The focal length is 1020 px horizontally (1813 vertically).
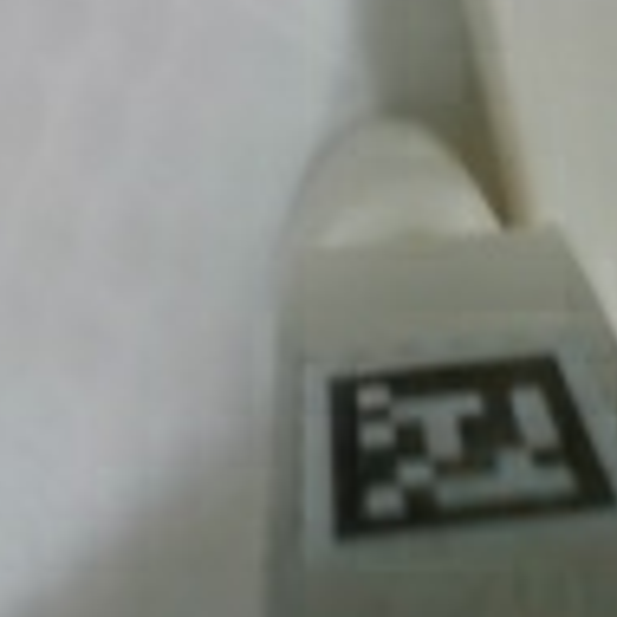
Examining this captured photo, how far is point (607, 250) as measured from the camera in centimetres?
12.3

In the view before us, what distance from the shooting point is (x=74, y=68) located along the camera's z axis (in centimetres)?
14.2

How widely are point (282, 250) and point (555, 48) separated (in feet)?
0.148

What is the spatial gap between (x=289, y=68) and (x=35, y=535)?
52 millimetres

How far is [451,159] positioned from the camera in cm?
14.5

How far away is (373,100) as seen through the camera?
144mm

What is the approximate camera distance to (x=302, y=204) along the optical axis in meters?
0.143

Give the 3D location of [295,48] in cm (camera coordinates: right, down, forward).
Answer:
(-0.2, -2.0, 14.2)

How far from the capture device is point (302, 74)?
0.143 meters

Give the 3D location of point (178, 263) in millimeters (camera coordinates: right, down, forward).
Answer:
(-18, -4, 146)

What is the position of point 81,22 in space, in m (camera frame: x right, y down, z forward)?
(-0.030, -0.022, 0.141)

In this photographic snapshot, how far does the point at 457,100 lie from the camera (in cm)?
14.4

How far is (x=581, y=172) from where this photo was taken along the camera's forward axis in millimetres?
121

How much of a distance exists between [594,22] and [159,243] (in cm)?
6.3

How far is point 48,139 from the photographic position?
143 millimetres
